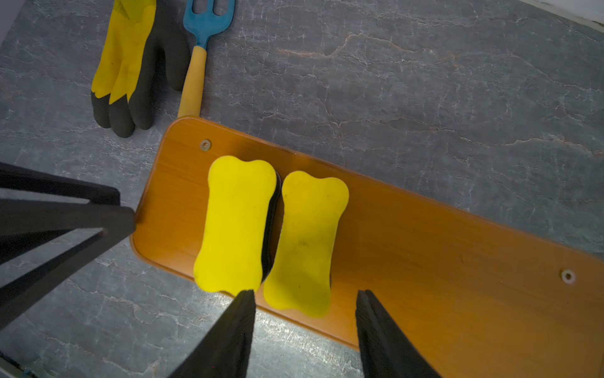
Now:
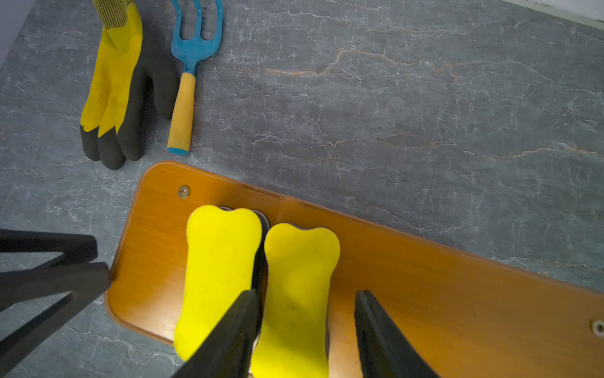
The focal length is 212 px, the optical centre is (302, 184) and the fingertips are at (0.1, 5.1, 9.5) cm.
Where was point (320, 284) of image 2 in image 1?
[329, 225]
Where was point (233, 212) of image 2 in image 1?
[252, 162]
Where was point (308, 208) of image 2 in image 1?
[319, 164]
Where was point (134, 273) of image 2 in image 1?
[158, 216]
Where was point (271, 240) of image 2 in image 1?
[288, 184]
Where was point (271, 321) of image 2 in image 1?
[284, 254]
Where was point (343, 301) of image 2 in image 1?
[347, 247]
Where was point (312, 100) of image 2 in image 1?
[319, 81]
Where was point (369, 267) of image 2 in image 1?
[372, 218]
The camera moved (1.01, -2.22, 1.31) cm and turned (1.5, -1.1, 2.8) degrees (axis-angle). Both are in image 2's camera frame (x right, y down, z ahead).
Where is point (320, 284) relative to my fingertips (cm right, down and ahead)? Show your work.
Same point in image 1: (329, 225)
Lens distortion: small
Without the rotation = (329, 225) rotated by (-1.5, 1.1, -2.8) degrees = (335, 229)
Disparity in y = 229 - 284 = -55 px
Pixels from centre = 229 - 184 = 45 px
Depth = (focal length * move down - pixels from centre * move ahead) / disparity = (212 * (-2.22) - 45 * 1.31) / (-55) = (-470.64 - 58.95) / (-55) = -529.59 / (-55) = 9.6 cm
Right of the camera ≈ 0.8 cm
Down from the camera ≈ 4.3 cm
From the fingertips = (right, down, depth) - fingertips = (0.8, 4.3, 9.6) - (0.1, 5.1, 9.5) = (0.7, -0.8, 0.1) cm
Would the fingertips close on that exact spot? yes
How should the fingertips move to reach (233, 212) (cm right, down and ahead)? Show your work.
Same point in image 1: (252, 162)
Lens distortion: small, but non-square pixels can throw off triangulation
Depth by eye ≈ 11.0 cm
Right of the camera = (x - centre x) * depth / focal length = (233 - 302) * 11.0 / 212 = -3.6 cm
Down from the camera = (y - centre y) * depth / focal length = (212 - 184) * 11.0 / 212 = 1.5 cm
From the fingertips = (right, down, depth) - fingertips = (-3.6, 1.5, 11.0) - (0.1, 5.1, 9.5) = (-3.7, -3.6, 1.5) cm
Would the fingertips close on that exact spot? no
